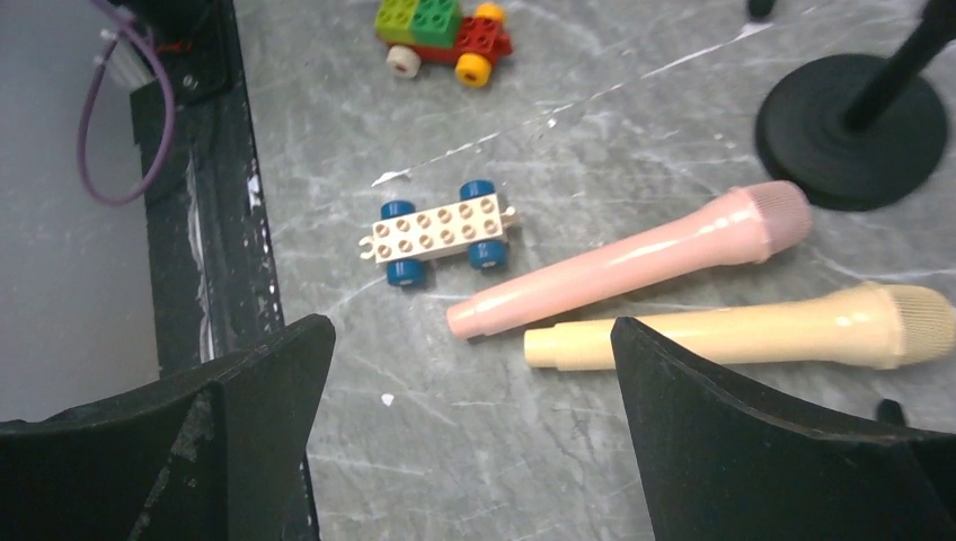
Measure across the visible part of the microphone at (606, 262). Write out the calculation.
Physical size: about 22.1 cm
Edge pixels: (464, 301), (810, 208)
Size in the image = sqrt((810 - 464)^2 + (301 - 208)^2) = 358 px
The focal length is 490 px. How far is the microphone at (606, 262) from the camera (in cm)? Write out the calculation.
Distance = focal length * physical size / size in the image = 490 * 22.1 / 358 = 30.2 cm
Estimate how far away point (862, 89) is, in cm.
29.3
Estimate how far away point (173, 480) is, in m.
0.077
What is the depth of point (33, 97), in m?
0.537
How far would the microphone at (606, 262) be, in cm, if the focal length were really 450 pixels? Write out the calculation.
Distance = focal length * physical size / size in the image = 450 * 22.1 / 358 = 27.8 cm
